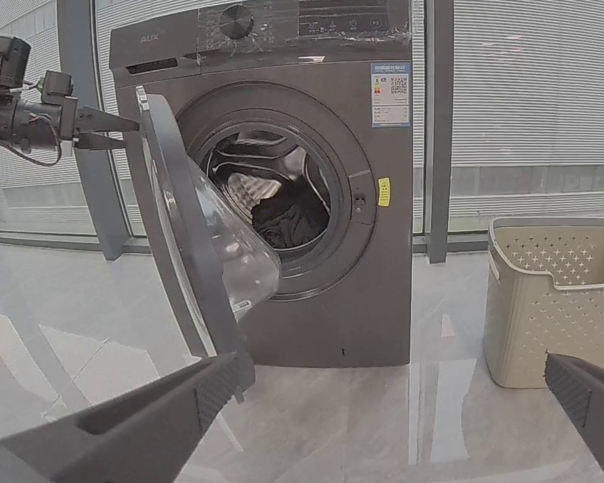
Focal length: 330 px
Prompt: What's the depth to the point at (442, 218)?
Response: 108.9 cm

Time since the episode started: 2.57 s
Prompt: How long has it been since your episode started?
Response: 2.57 seconds

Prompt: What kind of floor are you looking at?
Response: It's a shiny, light grey tiled floor.

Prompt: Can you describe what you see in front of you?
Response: I see a dark grey front-loading washing machine with its door open and dark fabric in the drum, a beige laundry basket to its right, and a robot gripper at the upper left by the door.

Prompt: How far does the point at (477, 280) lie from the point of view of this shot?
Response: 102.5 cm

